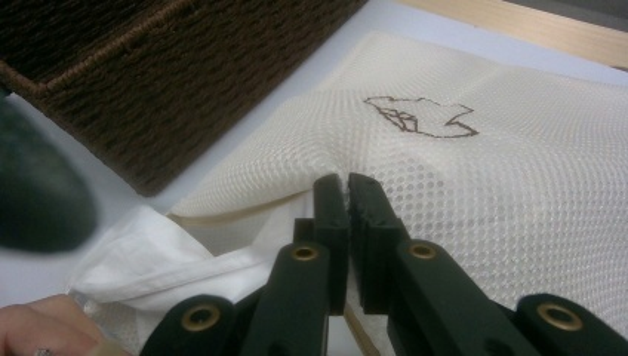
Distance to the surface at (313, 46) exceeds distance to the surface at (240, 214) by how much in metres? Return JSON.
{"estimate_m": 0.167}
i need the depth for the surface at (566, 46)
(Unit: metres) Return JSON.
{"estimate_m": 0.312}
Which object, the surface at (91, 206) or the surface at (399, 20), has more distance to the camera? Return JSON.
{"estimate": "surface at (399, 20)"}
